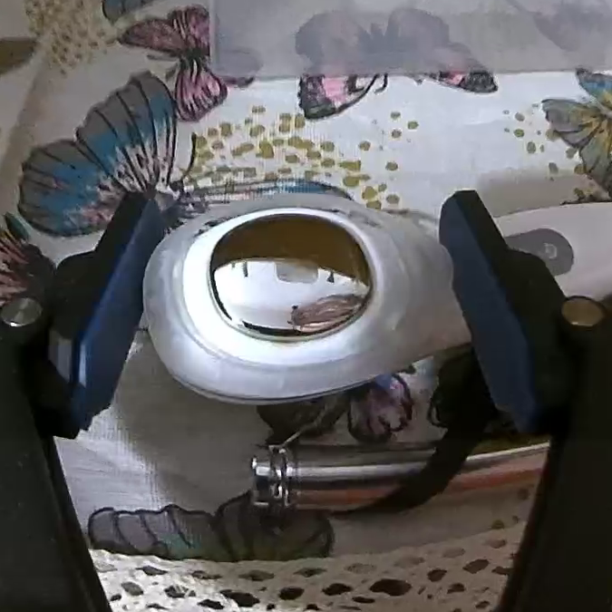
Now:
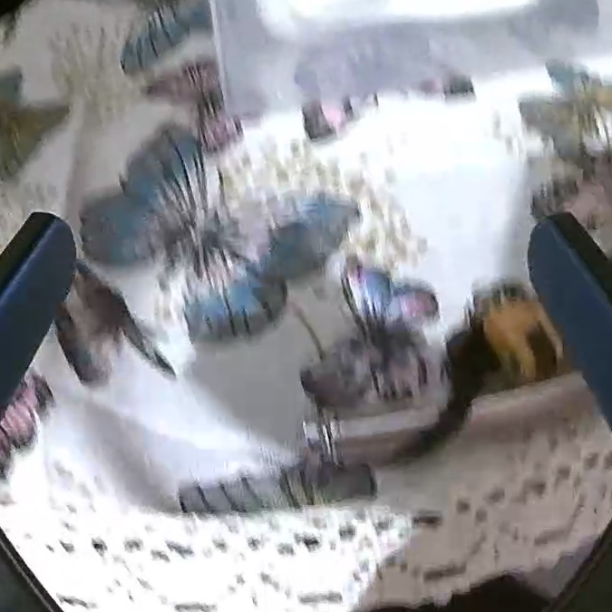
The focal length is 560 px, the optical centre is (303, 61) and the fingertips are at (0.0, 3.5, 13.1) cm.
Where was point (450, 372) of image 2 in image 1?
[441, 413]
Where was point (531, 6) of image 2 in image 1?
[562, 7]
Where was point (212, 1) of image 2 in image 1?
out of view
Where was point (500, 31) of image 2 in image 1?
[528, 27]
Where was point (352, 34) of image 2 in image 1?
[365, 6]
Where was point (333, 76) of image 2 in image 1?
[339, 48]
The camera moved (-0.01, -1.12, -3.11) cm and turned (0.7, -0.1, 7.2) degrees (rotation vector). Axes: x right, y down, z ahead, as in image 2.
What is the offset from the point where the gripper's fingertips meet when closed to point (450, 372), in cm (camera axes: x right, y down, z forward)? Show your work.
Match in image 1: (441, 413)
Lens distortion: too large to triangulate
Depth by eye ≈ 14.4 cm
Right of the camera ≈ 4.4 cm
Down from the camera ≈ 9.3 cm
Offset = (right, down, depth) - fingertips = (4.4, 9.3, 14.4) - (0.0, 3.5, 13.1) = (4.4, 5.8, 1.3) cm
Would closing now pinch that exact spot? no
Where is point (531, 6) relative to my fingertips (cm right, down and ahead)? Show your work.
Match in image 1: (562, 7)
Lens distortion: too large to triangulate
Depth by eye ≈ 22.3 cm
Right of the camera ≈ 9.7 cm
Down from the camera ≈ -2.3 cm
Offset = (right, down, depth) - fingertips = (9.7, -2.3, 22.3) - (0.0, 3.5, 13.1) = (9.7, -5.8, 9.2) cm
Would closing now pinch that exact spot? no
